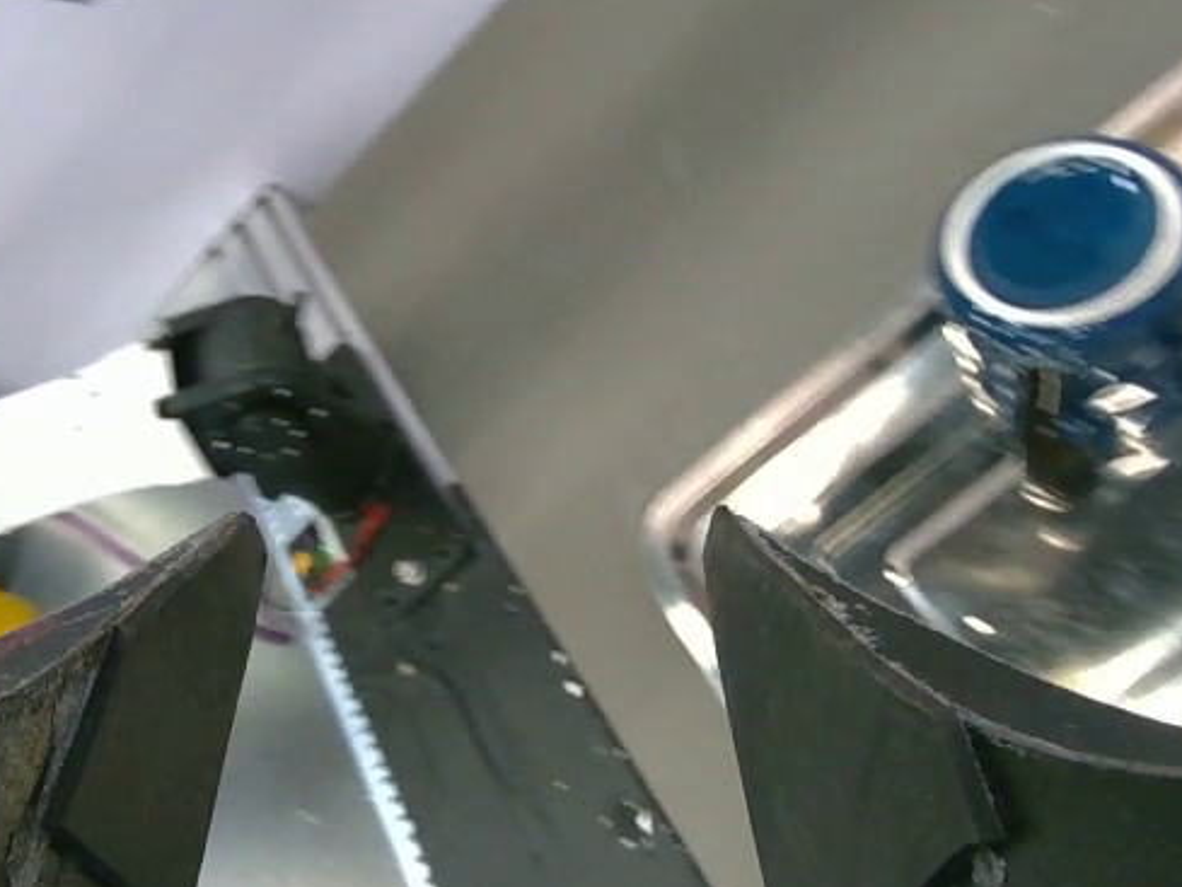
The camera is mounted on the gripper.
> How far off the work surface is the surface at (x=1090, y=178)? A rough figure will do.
roughly 85 mm
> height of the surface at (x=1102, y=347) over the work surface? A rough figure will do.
roughly 75 mm
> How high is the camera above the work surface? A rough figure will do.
roughly 399 mm
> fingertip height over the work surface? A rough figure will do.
roughly 284 mm
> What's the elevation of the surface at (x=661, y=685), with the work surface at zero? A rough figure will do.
roughly 0 mm
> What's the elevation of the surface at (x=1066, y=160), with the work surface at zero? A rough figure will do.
roughly 86 mm
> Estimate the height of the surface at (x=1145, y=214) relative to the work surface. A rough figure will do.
roughly 85 mm
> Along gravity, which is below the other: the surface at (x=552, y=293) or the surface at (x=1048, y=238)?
the surface at (x=552, y=293)
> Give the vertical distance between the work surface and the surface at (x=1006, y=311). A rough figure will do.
roughly 86 mm
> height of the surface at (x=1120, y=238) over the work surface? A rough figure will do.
roughly 84 mm
